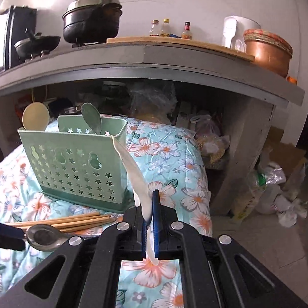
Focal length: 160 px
Prompt: camera to the cream spoon @ (36, 116) distance pls
Response: Roughly 0.224 m.

Prompt: Find the depth of the grey shelf @ (145, 58).
Response: Roughly 0.379 m.

Prompt: Work out how far the grey spoon @ (92, 118) is from the camera's viewpoint.
Response: Roughly 0.219 m.

Prompt: Between the surface at (236, 208) and the surface at (162, 160), which is nearer the lens?
Response: The surface at (162, 160).

Prompt: Please estimate how far the grey spoon @ (92, 118) lies from the grey shelf @ (145, 58).
Response: Roughly 0.280 m.

Prompt: What's the length of the vector from the surface at (236, 208) to the cream spoon @ (36, 116)?
Response: Roughly 0.928 m.

